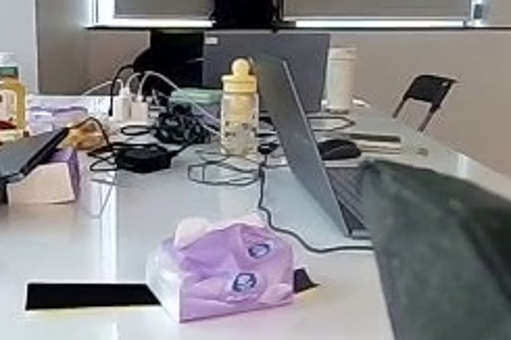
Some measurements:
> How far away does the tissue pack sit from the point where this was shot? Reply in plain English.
Roughly 571 mm from the viewpoint.
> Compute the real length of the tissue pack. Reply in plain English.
144 mm end to end.
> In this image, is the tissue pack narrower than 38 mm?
no
